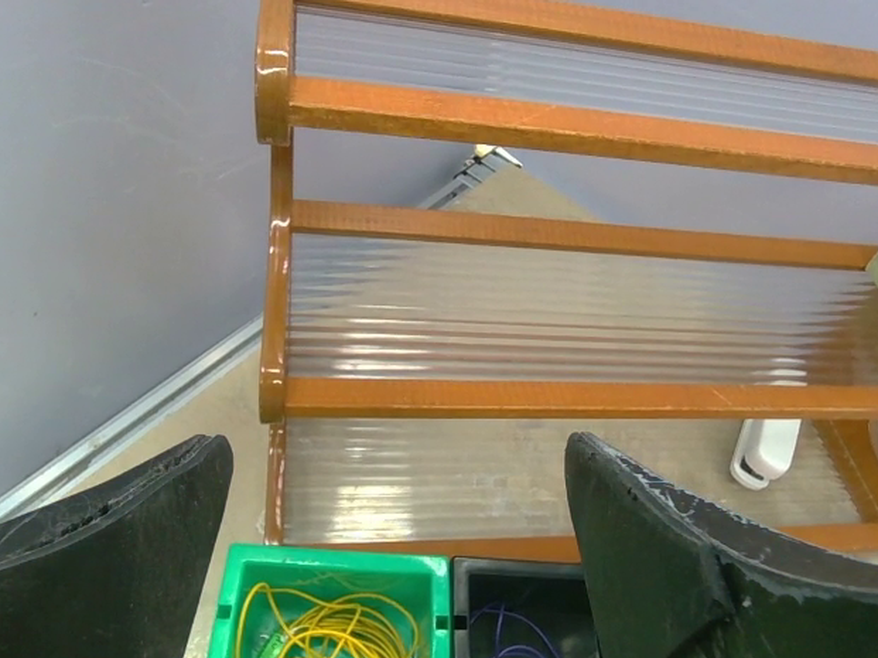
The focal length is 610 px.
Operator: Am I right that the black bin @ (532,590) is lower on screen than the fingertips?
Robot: Yes.
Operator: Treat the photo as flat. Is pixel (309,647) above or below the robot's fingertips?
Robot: Below.
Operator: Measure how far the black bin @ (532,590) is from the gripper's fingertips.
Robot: ~9.8 inches.
